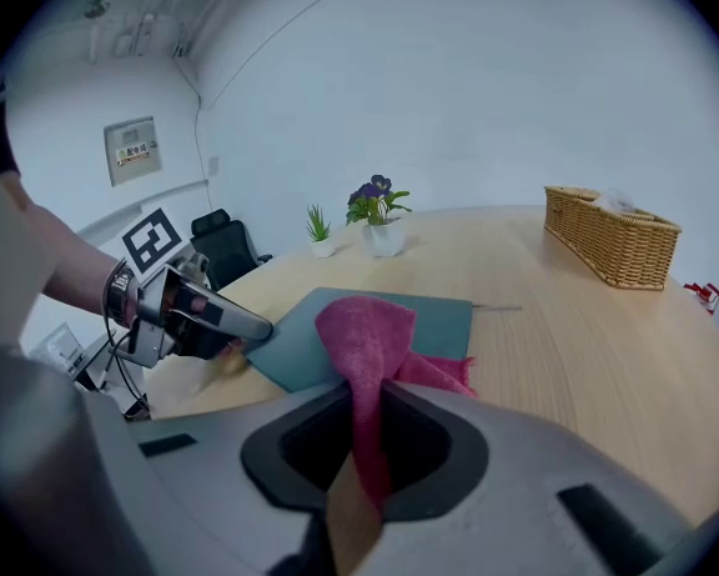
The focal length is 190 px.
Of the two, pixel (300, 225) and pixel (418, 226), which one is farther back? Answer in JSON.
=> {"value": "pixel (300, 225)"}
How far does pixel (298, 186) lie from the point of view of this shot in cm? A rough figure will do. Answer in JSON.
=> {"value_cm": 112}
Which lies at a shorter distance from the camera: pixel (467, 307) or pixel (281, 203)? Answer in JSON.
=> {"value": "pixel (467, 307)"}
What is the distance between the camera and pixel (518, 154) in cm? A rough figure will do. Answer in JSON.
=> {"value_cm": 52}
